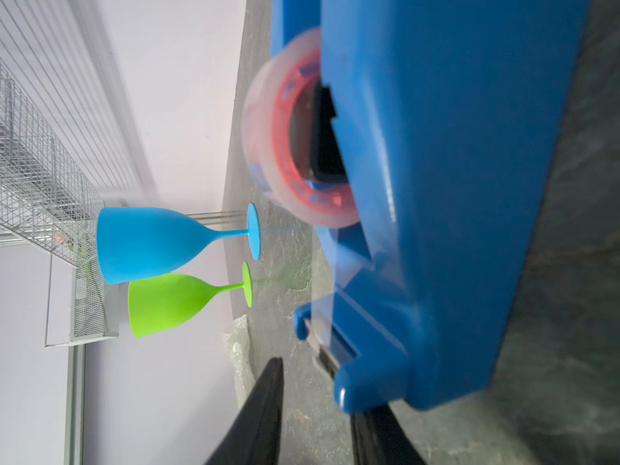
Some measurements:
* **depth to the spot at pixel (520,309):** 2.6 inches.
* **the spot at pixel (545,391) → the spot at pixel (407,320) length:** 1.5 inches.
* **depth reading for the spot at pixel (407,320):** 2.5 inches.
